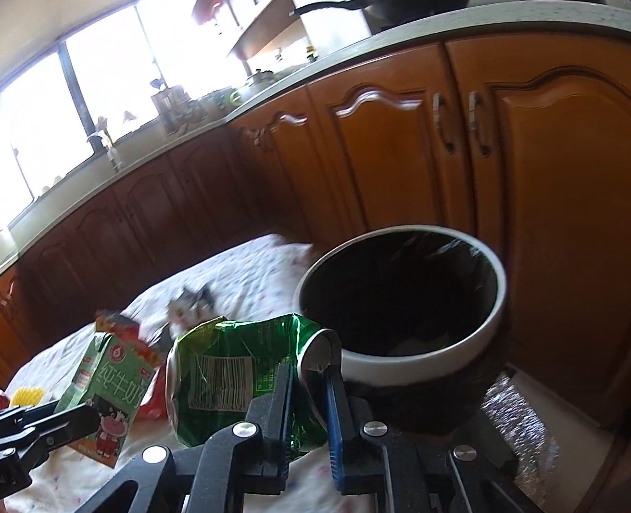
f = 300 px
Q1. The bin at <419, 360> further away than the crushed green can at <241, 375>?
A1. yep

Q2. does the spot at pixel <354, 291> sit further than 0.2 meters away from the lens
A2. yep

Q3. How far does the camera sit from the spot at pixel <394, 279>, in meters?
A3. about 0.351 meters

